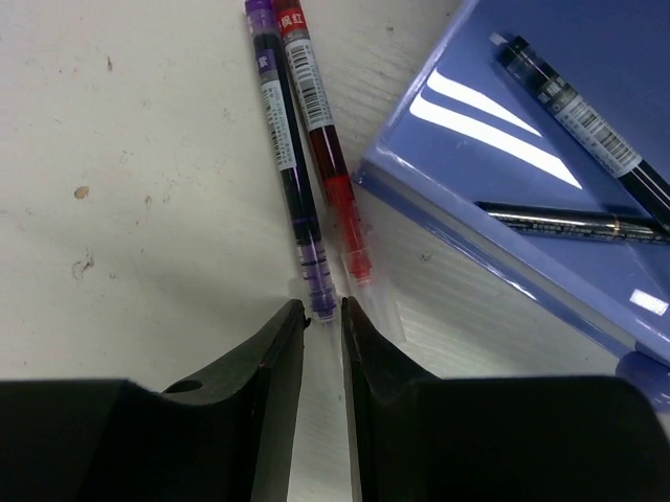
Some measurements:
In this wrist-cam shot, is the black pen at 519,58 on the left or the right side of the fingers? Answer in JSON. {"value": "right"}
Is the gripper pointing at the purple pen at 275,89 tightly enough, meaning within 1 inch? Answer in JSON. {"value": false}
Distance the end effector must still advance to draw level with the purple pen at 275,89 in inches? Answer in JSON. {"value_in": 2.2}
